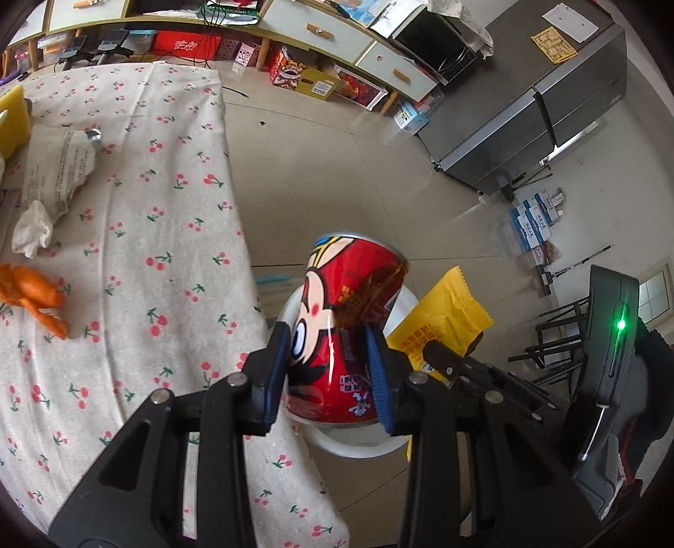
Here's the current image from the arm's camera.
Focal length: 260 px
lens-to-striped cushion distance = Not in view.
dented red can visible = Yes.
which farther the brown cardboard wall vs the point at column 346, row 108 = No brown cardboard wall in view.
